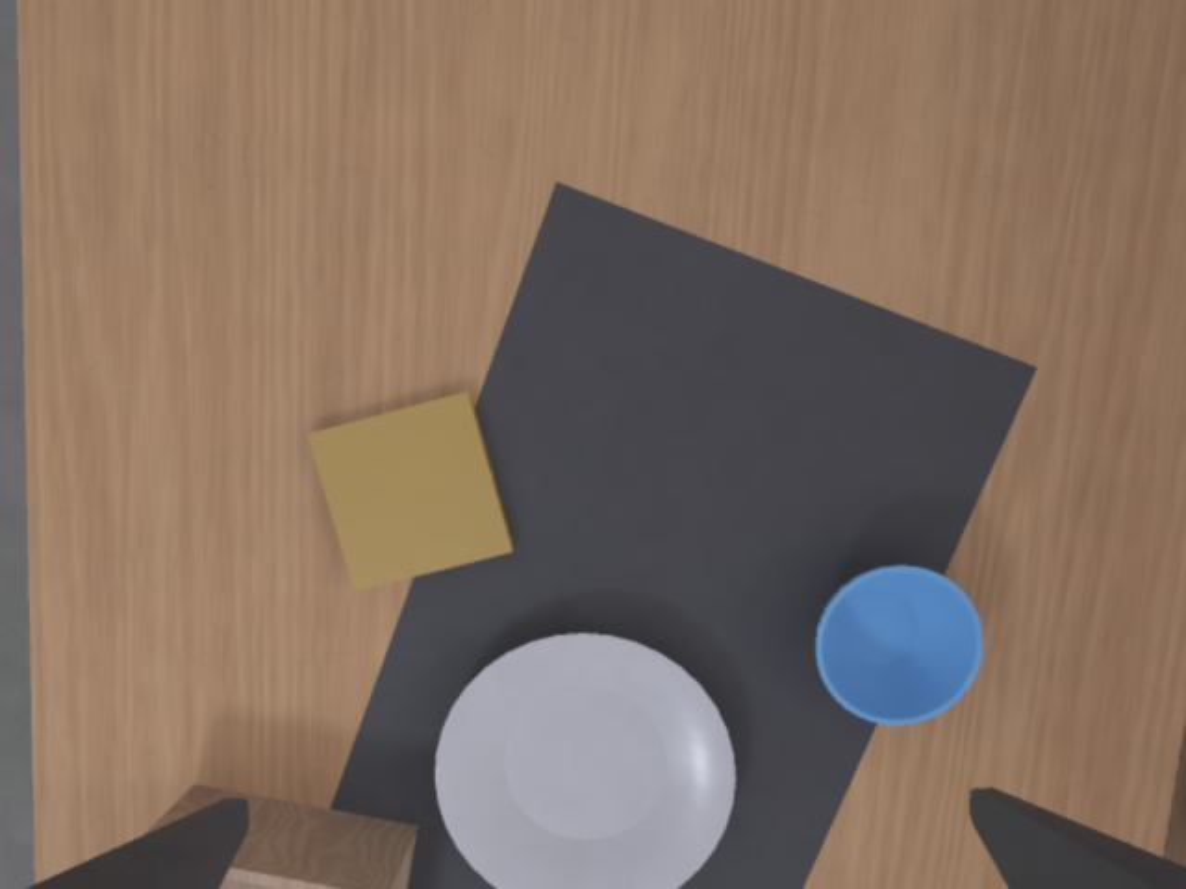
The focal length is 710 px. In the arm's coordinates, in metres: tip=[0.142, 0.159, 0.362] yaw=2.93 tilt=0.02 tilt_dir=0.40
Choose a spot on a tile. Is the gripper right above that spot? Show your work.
Tile: pixel (412, 491)
Where the gripper would land: (608, 481)
Error right in the image ~ -0.107 m
Error up in the image ~ -0.003 m
Image right, in the arm's axes = (cos(yaw), sin(yaw)) = (cos(2.93), sin(2.93)) = (-0.978, 0.210)
Image up, in the arm's axes = (-sin(yaw), cos(yaw)) = (-0.210, -0.978)
Move = error right * image right + error up * image up = -0.107 * (-0.978, 0.210) + (-0.003) * (-0.210, -0.978) = (0.105, -0.020) m
Goal = tip + move = (0.142, 0.159) + (0.105, -0.020) = (0.247, 0.139) m
Length of the move = sqrt(0.105**2 + (-0.020)**2) = 0.107 m
Lined up (within 0.02 m)? 0.107 >= 0.02, so no
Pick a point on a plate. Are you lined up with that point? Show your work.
Plate: pixel (584, 767)
Where the gripper would land: (608, 481)
Error right in the image ~ -0.016 m
Error up in the image ~ -0.164 m
Image right, in the arm's axes = (cos(yaw), sin(yaw)) = (cos(2.93), sin(2.93)) = (-0.978, 0.210)
Image up, in the arm's axes = (-sin(yaw), cos(yaw)) = (-0.210, -0.978)
Move = error right * image right + error up * image up = -0.016 * (-0.978, 0.210) + (-0.164) * (-0.210, -0.978) = (0.050, 0.157) m
Goal = tip + move = (0.142, 0.159) + (0.050, 0.157) = (0.192, 0.316) m
Length of the move = sqrt(0.050**2 + 0.157**2) = 0.165 m
Lined up (within 0.02 m)? 0.165 >= 0.02, so no
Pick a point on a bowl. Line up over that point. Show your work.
Bowl: pixel (899, 645)
Where the gripper would land: (608, 481)
Error right in the image ~ 0.160 m
Error up in the image ~ -0.093 m
Image right, in the arm's axes = (cos(yaw), sin(yaw)) = (cos(2.93), sin(2.93)) = (-0.978, 0.210)
Image up, in the arm's axes = (-sin(yaw), cos(yaw)) = (-0.210, -0.978)
Move = error right * image right + error up * image up = 0.160 * (-0.978, 0.210) + (-0.093) * (-0.210, -0.978) = (-0.137, 0.125) m
Goal = tip + move = (0.142, 0.159) + (-0.137, 0.125) = (0.005, 0.284) m
Length of the move = sqrt((-0.137)**2 + 0.125**2) = 0.185 m
Already lined up (within 0.02 m)? 0.185 >= 0.02, so no
